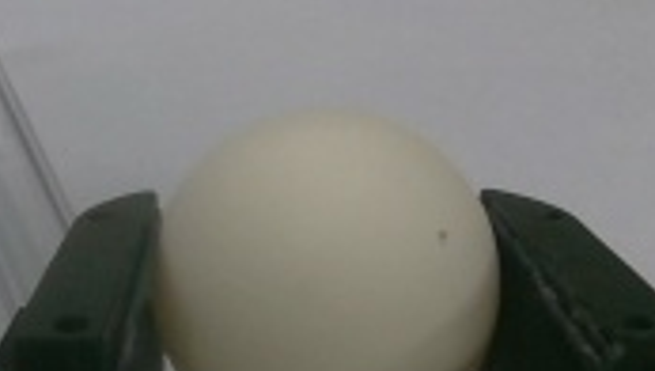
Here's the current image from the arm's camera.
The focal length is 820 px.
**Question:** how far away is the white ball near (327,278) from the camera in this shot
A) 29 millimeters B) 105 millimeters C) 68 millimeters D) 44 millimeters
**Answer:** C) 68 millimeters

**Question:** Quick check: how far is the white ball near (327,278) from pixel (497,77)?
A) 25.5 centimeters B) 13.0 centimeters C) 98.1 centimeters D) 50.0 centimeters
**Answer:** A) 25.5 centimeters

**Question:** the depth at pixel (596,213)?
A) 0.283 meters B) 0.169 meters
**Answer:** A) 0.283 meters

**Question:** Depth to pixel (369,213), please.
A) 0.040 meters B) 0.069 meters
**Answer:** B) 0.069 meters

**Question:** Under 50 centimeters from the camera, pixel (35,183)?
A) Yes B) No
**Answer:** A) Yes

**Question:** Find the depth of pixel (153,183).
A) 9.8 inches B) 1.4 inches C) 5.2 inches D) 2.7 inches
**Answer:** A) 9.8 inches

